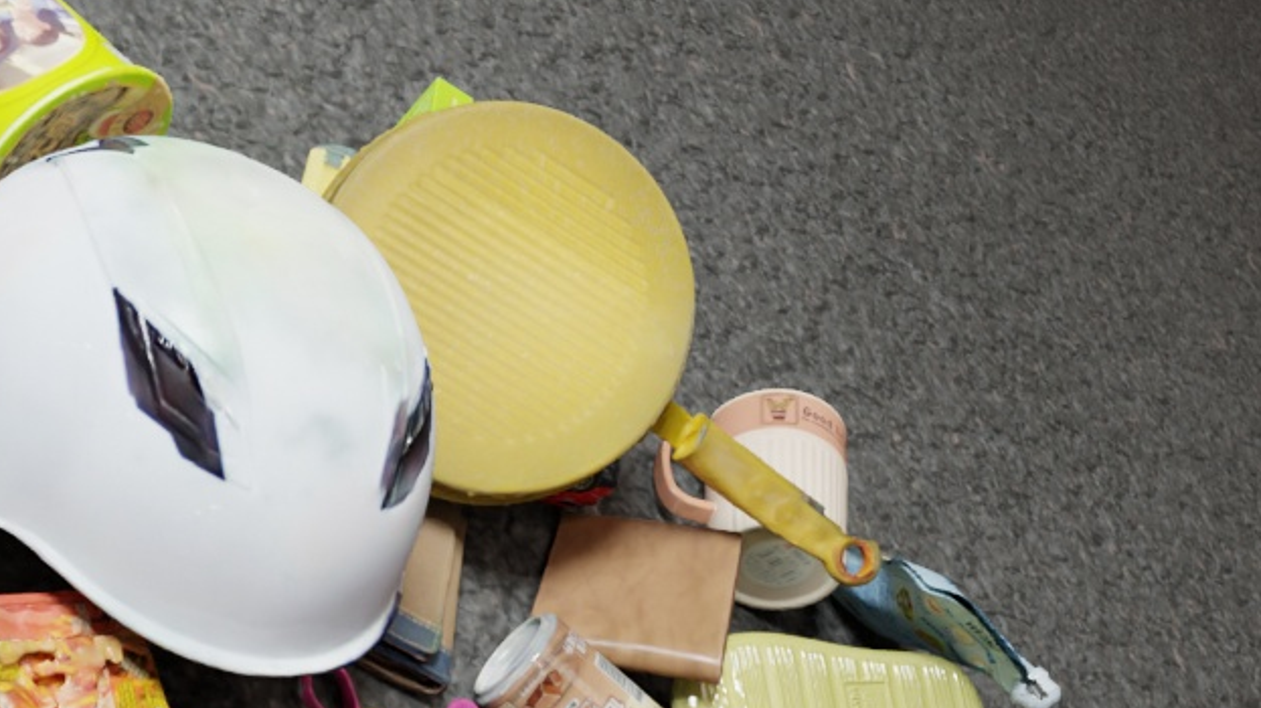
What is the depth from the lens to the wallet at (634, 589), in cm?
97.0
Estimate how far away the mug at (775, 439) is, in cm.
108.4
